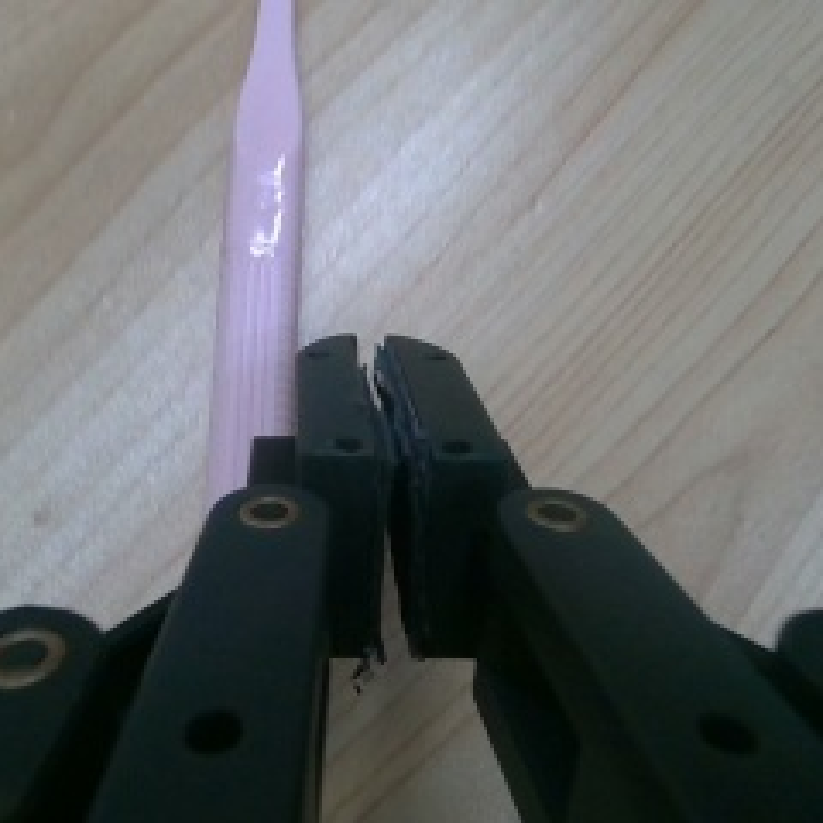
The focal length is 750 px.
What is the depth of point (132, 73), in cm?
13.2
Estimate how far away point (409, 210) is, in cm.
12.9
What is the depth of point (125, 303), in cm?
12.3
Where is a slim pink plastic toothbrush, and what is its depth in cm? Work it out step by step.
Position in the image: (262, 258)
Edge pixels: (225, 248), (300, 252)
Size in the image = sqrt((300 - 225)**2 + (252 - 248)**2) = 75 px
Actual size ~ 1.3 cm
Depth = focal length * actual size / size in the image = 750 * 1.3 / 75 = 13.0 cm
